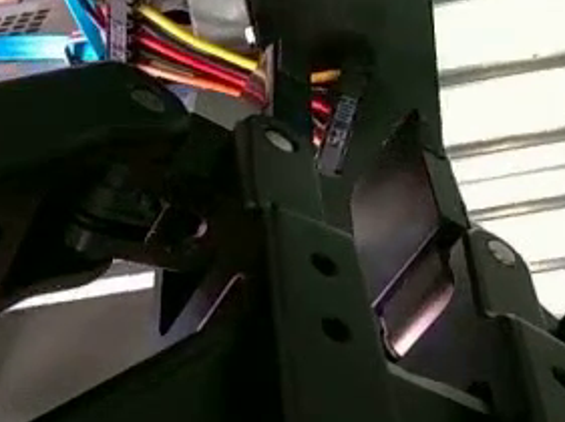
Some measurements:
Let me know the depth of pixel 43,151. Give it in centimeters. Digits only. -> 9.2
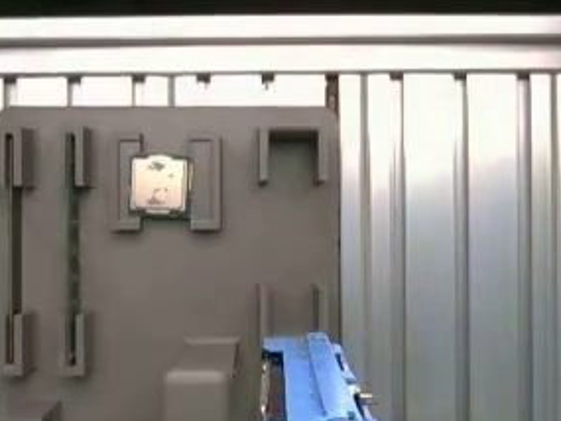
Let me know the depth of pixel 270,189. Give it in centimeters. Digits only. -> 47.4
